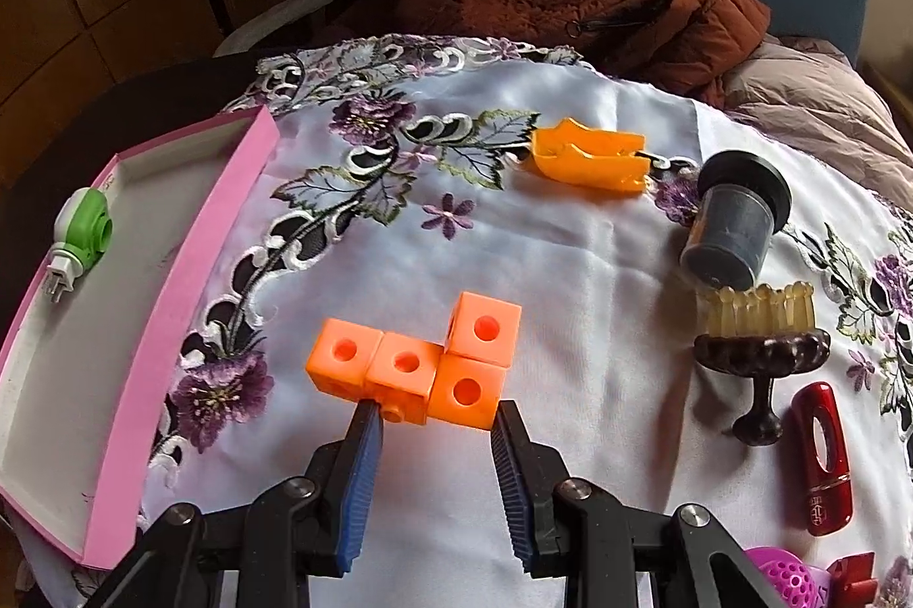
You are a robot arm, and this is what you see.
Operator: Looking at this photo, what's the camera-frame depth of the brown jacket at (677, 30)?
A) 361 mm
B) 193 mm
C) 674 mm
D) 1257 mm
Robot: A
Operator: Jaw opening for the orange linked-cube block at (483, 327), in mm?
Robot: 20 mm
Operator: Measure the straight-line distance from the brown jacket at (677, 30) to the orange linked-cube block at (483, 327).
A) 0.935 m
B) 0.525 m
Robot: B
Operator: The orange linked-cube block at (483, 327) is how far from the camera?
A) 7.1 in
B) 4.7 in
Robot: B
